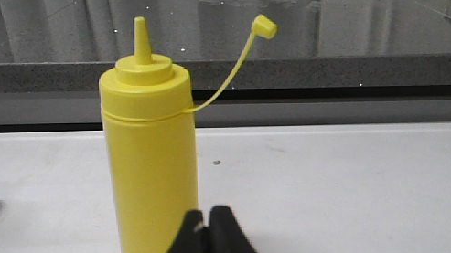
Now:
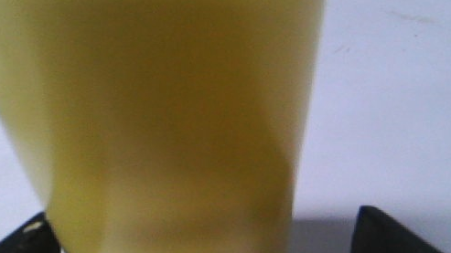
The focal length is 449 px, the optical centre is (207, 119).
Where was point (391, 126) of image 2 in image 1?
[257, 192]
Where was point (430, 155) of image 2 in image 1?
[271, 203]
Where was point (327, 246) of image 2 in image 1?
hidden
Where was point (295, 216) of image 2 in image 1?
hidden
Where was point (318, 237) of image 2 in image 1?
hidden
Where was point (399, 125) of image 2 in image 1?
[260, 192]
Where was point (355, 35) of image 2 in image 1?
[247, 155]
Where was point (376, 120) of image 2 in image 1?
[250, 190]
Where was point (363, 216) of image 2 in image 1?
on the gripper
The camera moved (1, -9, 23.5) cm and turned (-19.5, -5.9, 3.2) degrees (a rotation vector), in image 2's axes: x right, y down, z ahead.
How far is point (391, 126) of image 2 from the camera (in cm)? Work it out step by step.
Same point in image 1: (257, 192)
Lens distortion: small
Without the rotation = (257, 192) rotated by (19.5, 5.9, -3.2) degrees = (305, 33)
Parallax in y = 33 - 126 = -93 px
Pixels from centre = 33 - 119 = -86 px
Depth = (focal length * move down - pixels from centre * move ahead) / parallax = (449 * (-9) - (-86) * 23.5) / (-93) = (-4041 - (-2021)) / (-93) = -2020 / (-93) = 21.7 cm
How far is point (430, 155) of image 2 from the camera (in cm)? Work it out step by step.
Same point in image 1: (271, 203)
Lens distortion: small
Without the rotation = (271, 203) rotated by (19.5, 5.9, -3.2) degrees = (319, 44)
Parallax in x = 319 - 430 = -111 px
Pixels from centre = 319 - 207 = 112 px
Depth = (focal length * move right - pixels from centre * move ahead) / parallax = (449 * 1 - 112 * 23.5) / (-111) = (449 - 2632) / (-111) = -2183 / (-111) = 19.7 cm
